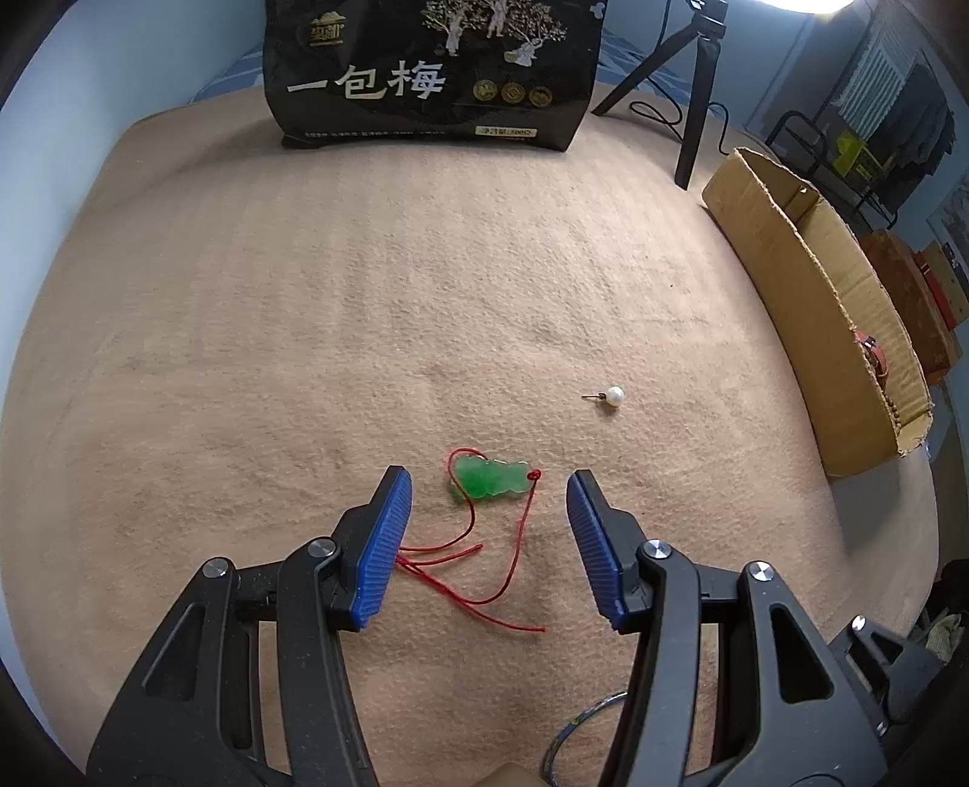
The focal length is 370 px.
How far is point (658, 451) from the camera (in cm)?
15.5
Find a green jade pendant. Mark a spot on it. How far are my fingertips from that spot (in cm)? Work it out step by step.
Where the fingertips would meet: pixel (485, 479), depth ≈ 13.1 cm
Green jade pendant: pixel (482, 476), depth ≈ 14.0 cm
Ahead = object depth - fingertip depth = 14.0 - 13.1 = 0.9 cm
Right of the fingertips ≈ -0.1 cm
Down from the fingertips ≈ 0.1 cm
Straight-line distance = sqrt(ahead^2 + right^2 + down^2) = sqrt(0.9^2 + (-0.1)^2 + 0.1^2) = 0.9 cm
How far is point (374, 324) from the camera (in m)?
0.161
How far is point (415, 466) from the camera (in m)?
0.139
